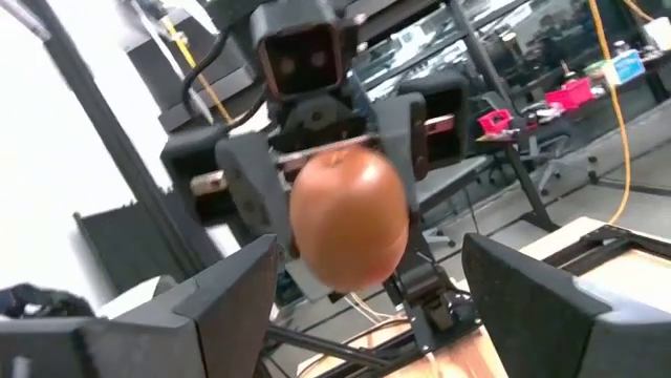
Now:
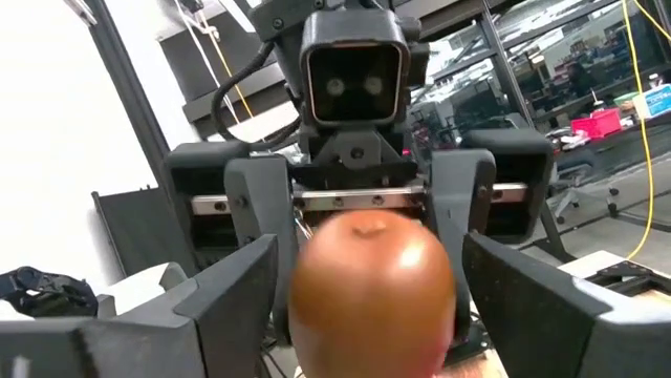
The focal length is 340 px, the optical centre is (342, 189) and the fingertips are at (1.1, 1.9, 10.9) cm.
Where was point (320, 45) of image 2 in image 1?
[269, 34]
